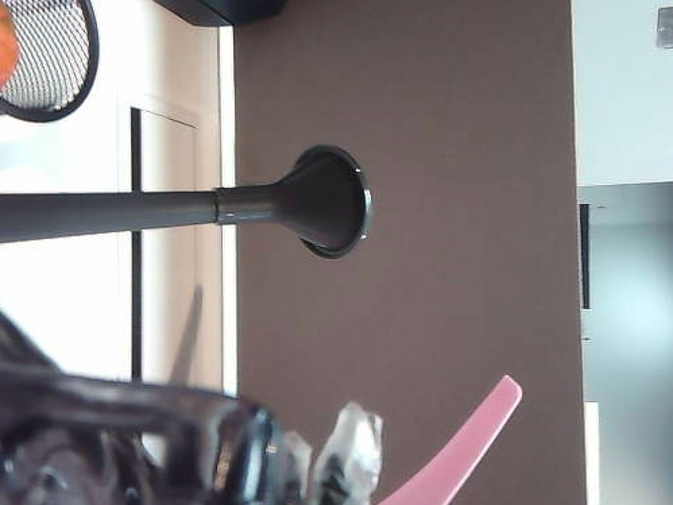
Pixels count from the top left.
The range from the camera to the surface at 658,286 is 389.2 cm.
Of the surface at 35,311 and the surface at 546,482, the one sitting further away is the surface at 546,482.
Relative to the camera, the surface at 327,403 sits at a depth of 58.2 cm.
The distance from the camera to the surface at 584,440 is 49.9 cm.
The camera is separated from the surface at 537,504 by 51.1 cm.
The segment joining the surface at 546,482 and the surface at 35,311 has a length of 40.9 cm.
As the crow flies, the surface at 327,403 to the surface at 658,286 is 391.6 cm.
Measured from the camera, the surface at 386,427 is 55.9 cm away.
